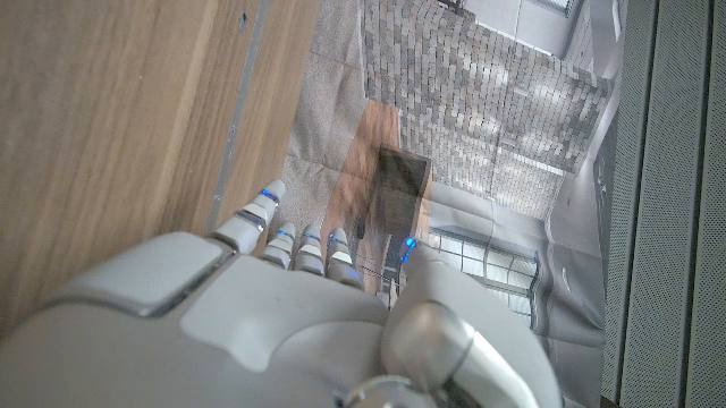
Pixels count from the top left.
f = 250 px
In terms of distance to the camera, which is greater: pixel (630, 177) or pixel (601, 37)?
pixel (630, 177)
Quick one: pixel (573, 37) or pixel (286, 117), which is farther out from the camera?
pixel (573, 37)
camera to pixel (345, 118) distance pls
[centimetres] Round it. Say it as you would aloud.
fifty-five centimetres
